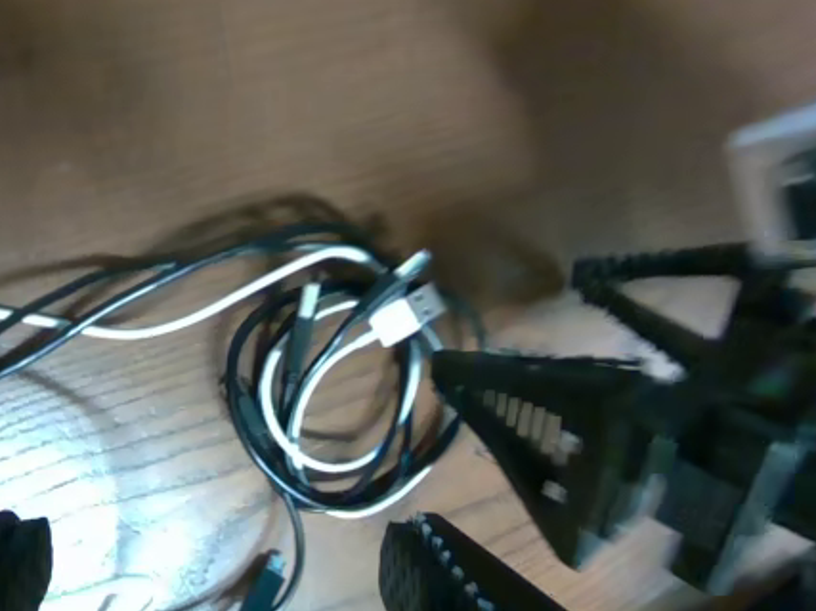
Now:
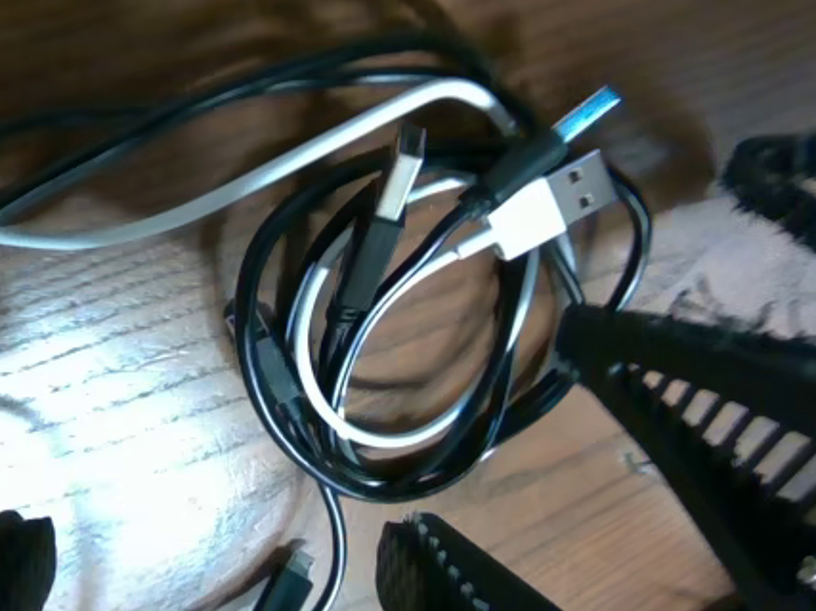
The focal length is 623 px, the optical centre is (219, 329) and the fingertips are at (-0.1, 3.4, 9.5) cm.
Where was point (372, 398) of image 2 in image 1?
[320, 446]
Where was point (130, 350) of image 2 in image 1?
[163, 402]
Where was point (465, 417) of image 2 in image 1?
[382, 452]
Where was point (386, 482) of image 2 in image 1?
[333, 503]
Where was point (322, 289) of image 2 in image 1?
[276, 364]
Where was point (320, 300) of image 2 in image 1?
[276, 372]
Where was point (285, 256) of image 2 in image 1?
[255, 349]
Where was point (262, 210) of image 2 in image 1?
[238, 320]
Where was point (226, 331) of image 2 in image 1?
[221, 393]
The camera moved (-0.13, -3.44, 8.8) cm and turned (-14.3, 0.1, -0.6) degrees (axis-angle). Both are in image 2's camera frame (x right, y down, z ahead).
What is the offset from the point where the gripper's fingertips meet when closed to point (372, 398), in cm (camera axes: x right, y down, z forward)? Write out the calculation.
In image 1: (320, 446)
Lens distortion: small
Corrected for the turn = (320, 446) rotated by (14.3, -0.1, 0.6) degrees = (317, 290)
Shift in y = 290 - 398 = -108 px
Pixels from centre = 290 - 329 = -39 px
Depth = (focal length * move down - pixels from centre * move ahead) / shift = (623 * (-3.44) - (-39) * 8.8) / (-108) = (-2143.12 - (-343.2)) / (-108) = -1799.92 / (-108) = 16.7 cm
Right of the camera = (x - centre x) * depth / focal length = (372 - 219) * 16.7 / 623 = 4.1 cm
Down from the camera = (y - centre y) * depth / focal length = (398 - 329) * 16.7 / 623 = 1.8 cm
Offset = (right, down, depth) - fingertips = (4.1, 1.8, 16.7) - (-0.1, 3.4, 9.5) = (4.2, -1.6, 7.2) cm
Is that point where the fingertips would close? no
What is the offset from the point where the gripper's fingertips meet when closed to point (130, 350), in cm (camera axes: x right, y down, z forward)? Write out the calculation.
In image 1: (163, 402)
Lens distortion: small
Corrected for the turn = (163, 402) rotated by (14.3, -0.1, 0.6) degrees = (162, 245)
Shift in y = 245 - 350 = -105 px
Pixels from centre = 245 - 329 = -84 px
Depth = (focal length * move down - pixels from centre * move ahead) / shift = (623 * (-3.44) - (-84) * 8.8) / (-105) = (-2143.12 - (-739.2)) / (-105) = -1403.92 / (-105) = 13.4 cm
Right of the camera = (x - centre x) * depth / focal length = (130 - 219) * 13.4 / 623 = -1.9 cm
Down from the camera = (y - centre y) * depth / focal length = (350 - 329) * 13.4 / 623 = 0.5 cm
Offset = (right, down, depth) - fingertips = (-1.9, 0.5, 13.4) - (-0.1, 3.4, 9.5) = (-1.8, -2.9, 3.9) cm
Is that point where the fingertips would close? no
